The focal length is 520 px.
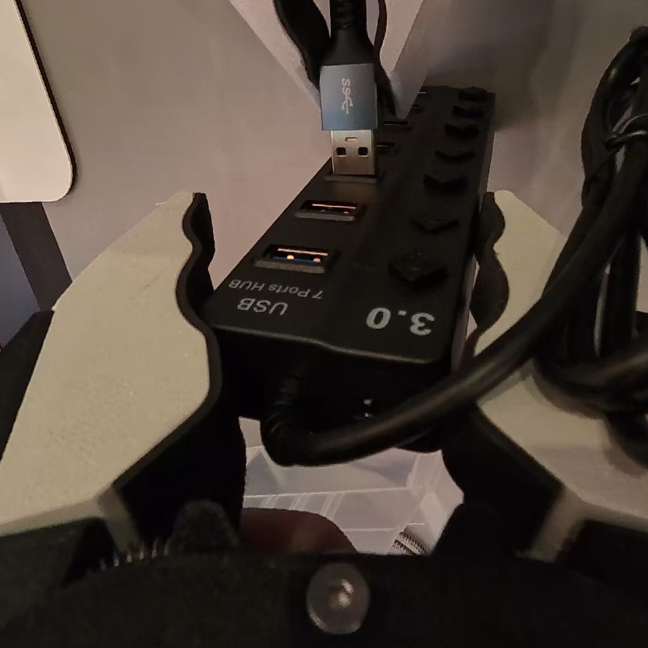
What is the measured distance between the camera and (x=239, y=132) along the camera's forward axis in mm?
264

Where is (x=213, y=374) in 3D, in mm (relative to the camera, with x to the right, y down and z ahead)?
(-16, 6, 79)

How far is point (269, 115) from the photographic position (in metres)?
0.252

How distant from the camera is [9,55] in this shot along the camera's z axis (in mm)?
293

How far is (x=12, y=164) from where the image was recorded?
0.340 m

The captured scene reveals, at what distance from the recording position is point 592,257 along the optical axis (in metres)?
0.074

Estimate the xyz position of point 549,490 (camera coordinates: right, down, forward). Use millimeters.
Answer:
(27, 19, 65)

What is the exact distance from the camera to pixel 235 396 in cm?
9.9

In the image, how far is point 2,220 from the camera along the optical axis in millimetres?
382

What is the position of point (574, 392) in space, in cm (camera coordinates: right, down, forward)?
(3.4, 0.8, 7.1)

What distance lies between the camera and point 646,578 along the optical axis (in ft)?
0.190

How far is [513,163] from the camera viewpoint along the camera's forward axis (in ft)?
0.716
